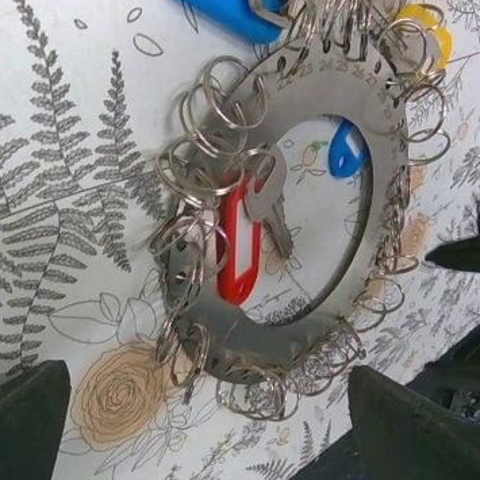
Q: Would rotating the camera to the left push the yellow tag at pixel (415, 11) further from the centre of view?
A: Yes.
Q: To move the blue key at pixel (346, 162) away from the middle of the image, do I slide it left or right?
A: Right.
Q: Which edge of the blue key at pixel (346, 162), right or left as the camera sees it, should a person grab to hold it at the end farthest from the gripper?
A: Right.
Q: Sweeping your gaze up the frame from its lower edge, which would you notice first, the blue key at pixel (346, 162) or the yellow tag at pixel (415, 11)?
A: The blue key.
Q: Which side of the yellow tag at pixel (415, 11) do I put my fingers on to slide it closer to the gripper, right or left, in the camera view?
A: Right.
